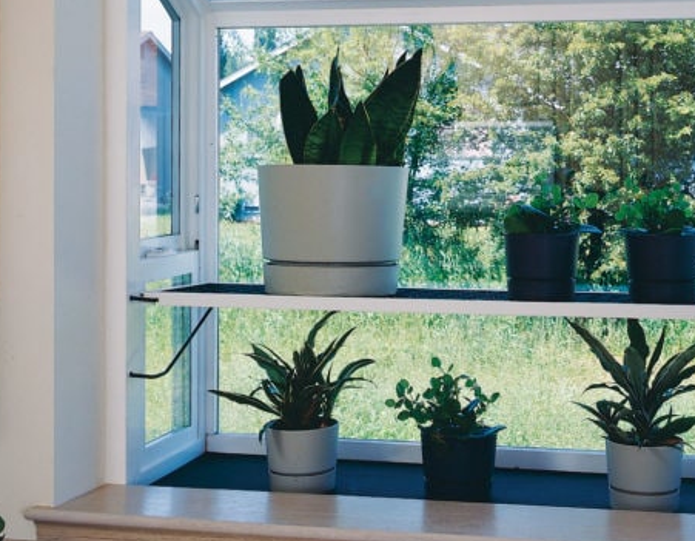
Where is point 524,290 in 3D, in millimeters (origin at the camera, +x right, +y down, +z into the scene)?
(269, 30, 1729)

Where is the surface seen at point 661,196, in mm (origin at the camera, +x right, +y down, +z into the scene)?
(475, -112, 1709)

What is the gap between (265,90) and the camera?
6.87ft

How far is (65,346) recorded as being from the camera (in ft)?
5.74

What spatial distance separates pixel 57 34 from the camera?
170cm

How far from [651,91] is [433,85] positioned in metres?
0.37

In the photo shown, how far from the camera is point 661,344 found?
5.78 feet

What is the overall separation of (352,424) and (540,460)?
344 millimetres

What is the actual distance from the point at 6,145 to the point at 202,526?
620mm

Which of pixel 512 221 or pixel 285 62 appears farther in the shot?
pixel 285 62

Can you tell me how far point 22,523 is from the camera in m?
1.75

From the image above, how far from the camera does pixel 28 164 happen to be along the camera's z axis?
1.71 metres

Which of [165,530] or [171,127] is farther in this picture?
[171,127]

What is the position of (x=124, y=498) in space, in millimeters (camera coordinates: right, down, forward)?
(-336, 345, 1768)

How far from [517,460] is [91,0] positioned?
3.36ft

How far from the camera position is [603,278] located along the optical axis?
75.3 inches

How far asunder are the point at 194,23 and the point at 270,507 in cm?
89

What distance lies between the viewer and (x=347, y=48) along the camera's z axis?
2.03 meters

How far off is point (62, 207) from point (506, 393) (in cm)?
80

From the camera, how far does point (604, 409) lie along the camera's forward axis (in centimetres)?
174
